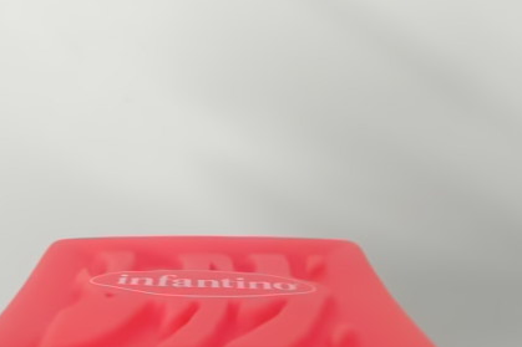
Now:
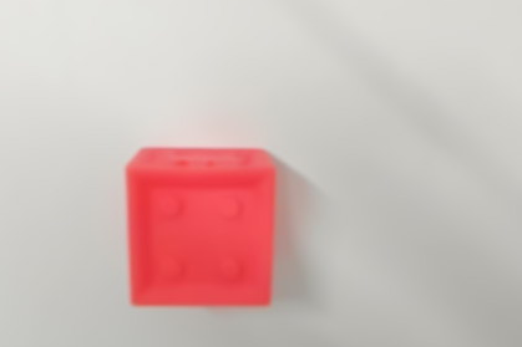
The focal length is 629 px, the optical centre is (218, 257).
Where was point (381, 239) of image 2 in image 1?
out of view
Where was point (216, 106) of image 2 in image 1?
[360, 196]
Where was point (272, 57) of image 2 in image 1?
[416, 140]
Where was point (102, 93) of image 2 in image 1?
[242, 199]
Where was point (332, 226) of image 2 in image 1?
[491, 302]
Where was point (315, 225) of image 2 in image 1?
[474, 302]
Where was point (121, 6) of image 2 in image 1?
[256, 111]
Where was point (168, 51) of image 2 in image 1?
[307, 148]
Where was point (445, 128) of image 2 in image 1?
out of view
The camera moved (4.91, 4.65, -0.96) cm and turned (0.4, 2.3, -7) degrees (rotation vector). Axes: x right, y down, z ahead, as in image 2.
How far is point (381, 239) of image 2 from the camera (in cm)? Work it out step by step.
Match in image 1: out of view, so can't triangulate
Depth ≈ 27.5 cm
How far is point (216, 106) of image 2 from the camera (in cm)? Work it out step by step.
Match in image 1: (360, 196)
Lens distortion: small
Corrected for the turn = (360, 196) rotated by (-0.4, -2.3, 7) degrees = (340, 217)
Disparity in x = 340 − 216 = 124 px
Pixels from centre = 340 − 218 = 122 px
Depth = (focal length × move right − pixels from centre × move ahead) / disparity = (629 × 4.91 − 122 × (-0.96)) / 124 = (3088.39 − (-117.12)) / 124 = 3205.51 / 124 = 25.9 cm
